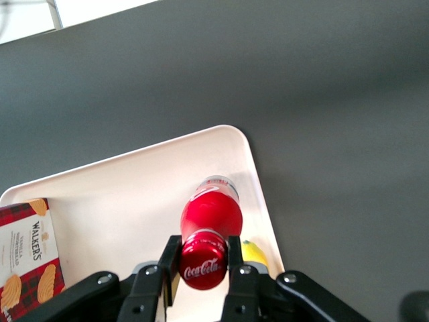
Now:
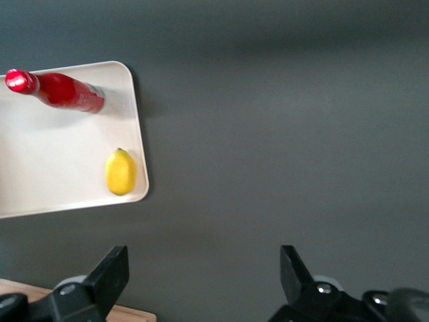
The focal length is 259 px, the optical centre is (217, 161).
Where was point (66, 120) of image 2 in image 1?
[166, 210]
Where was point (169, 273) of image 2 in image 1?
out of view
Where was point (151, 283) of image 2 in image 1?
out of view
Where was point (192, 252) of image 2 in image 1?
out of view
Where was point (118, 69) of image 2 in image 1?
[226, 134]
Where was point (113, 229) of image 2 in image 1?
out of view
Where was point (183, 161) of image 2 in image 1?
[328, 241]
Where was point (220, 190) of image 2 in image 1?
[385, 272]
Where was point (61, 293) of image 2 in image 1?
on the gripper
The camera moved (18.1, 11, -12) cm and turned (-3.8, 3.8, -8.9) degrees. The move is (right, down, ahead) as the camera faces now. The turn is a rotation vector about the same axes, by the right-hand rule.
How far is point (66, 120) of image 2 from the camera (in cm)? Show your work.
Match in image 1: (166, 210)
Lens distortion: small
Without the rotation = (166, 210) rotated by (3.8, -3.8, 8.9) degrees = (143, 183)
Shift in x = 143 - 66 = 77 px
Pixels from centre = 143 - 217 = -74 px
Depth = (focal length * move right - pixels from centre * move ahead) / shift = (259 * 18.1 - (-74) * (-12)) / 77 = (4687.9 - 888) / 77 = 3799.9 / 77 = 49.3 cm
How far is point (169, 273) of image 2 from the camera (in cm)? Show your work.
Match in image 1: out of view, so can't triangulate
Depth by eye ~ 52.5 cm
